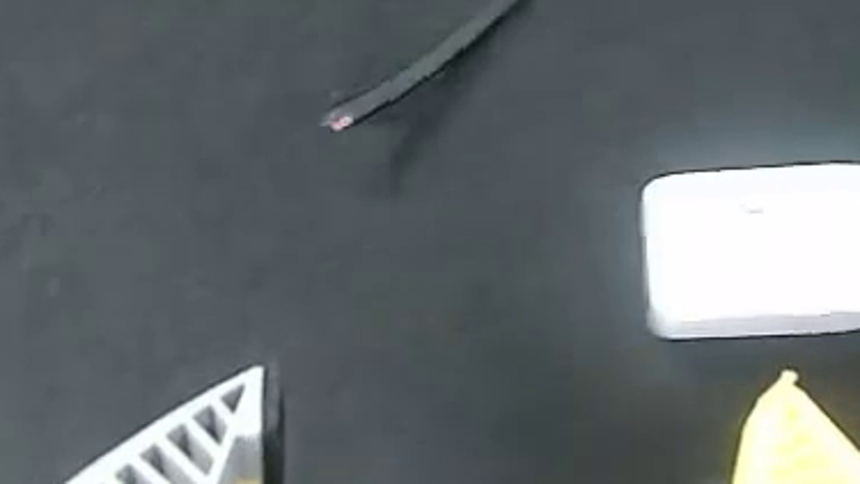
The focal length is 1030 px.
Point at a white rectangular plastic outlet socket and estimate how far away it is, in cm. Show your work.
Location: (790, 253)
Opposite edges: (807, 165), (817, 332)
Span in the image = sqrt((817 - 807)**2 + (332 - 165)**2) = 167 px
Actual span ~ 3.0 cm
Depth = focal length * actual span / span in the image = 1030 * 3.0 / 167 = 18.5 cm
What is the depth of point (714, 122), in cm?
21.2
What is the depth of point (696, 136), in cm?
21.1
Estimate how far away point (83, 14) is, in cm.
23.0
